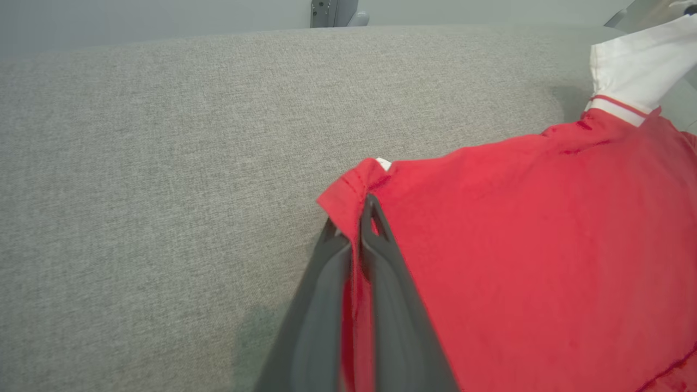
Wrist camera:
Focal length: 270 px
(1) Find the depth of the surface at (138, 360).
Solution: About 11.7 cm.
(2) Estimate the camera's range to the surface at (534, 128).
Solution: About 23.2 cm.
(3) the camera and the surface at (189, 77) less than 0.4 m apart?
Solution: Yep.
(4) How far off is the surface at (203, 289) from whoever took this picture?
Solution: About 13.4 cm.
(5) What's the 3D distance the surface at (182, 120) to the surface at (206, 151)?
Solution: About 3.0 cm.
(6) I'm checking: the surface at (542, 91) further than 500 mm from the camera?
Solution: Nope.
